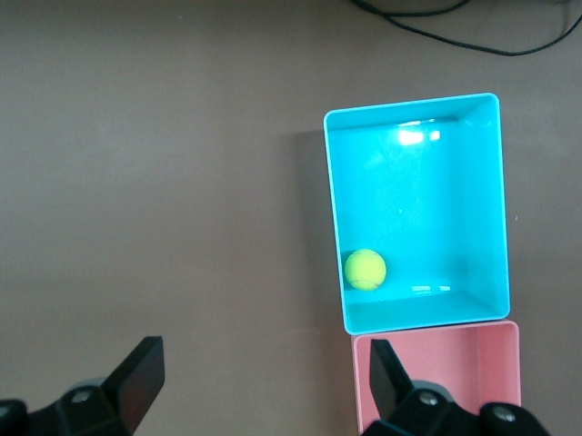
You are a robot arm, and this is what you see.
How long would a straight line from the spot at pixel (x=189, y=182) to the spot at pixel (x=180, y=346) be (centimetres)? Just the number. 28.8
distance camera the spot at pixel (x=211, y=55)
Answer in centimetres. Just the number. 56.8
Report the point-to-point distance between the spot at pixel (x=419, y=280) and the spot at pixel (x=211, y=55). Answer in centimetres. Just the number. 51.0
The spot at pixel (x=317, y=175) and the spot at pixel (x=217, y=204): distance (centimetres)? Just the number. 17.4
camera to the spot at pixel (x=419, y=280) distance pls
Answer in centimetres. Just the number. 60.1
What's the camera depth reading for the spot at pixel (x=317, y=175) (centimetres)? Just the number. 58.6
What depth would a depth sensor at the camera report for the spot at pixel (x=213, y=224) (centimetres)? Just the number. 59.4
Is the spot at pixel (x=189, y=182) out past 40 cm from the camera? Yes.
